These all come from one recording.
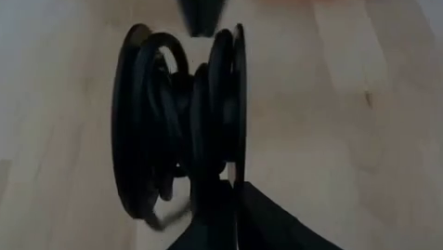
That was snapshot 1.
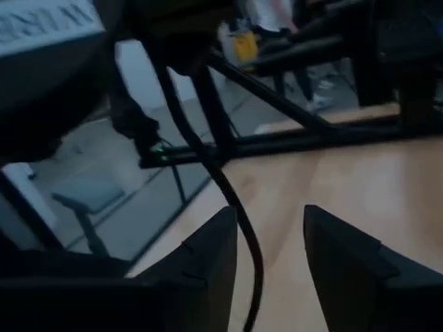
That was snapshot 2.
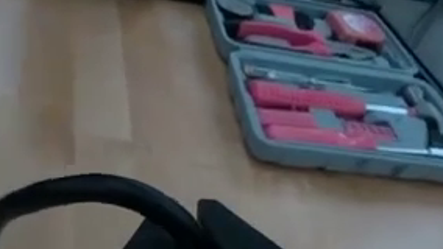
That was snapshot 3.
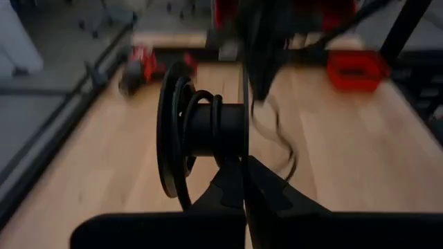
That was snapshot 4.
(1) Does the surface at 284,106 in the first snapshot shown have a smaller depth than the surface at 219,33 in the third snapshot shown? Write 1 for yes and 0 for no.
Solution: 1
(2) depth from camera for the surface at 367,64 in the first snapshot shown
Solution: 8.9 inches
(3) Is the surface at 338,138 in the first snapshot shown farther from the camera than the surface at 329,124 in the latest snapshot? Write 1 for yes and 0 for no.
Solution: 0
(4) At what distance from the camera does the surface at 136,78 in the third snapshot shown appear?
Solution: 16.6 inches
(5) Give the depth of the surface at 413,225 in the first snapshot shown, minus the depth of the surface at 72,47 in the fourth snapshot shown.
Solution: -85.6 inches
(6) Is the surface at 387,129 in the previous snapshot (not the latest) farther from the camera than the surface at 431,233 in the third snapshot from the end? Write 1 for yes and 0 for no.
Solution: 1
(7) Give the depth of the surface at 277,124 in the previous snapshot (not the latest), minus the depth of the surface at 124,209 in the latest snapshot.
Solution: 2.1 inches
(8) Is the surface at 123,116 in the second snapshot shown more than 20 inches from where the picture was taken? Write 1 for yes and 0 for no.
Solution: 1
